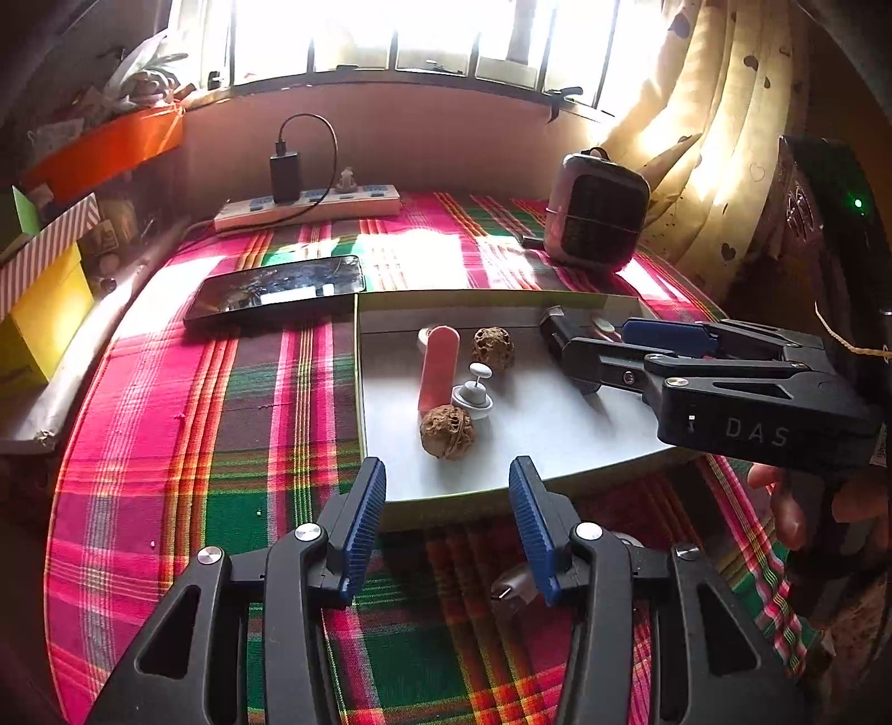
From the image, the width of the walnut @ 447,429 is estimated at 1.1 inches.
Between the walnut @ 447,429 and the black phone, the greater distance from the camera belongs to the black phone.
